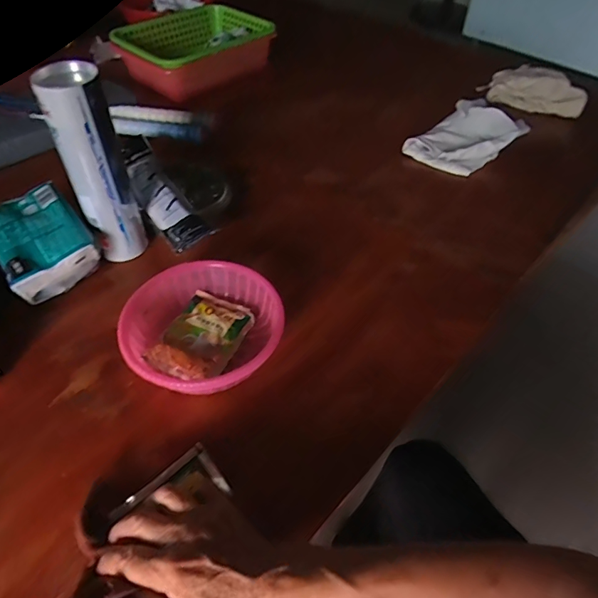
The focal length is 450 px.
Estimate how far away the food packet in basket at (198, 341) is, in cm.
51.6
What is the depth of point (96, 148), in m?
0.51
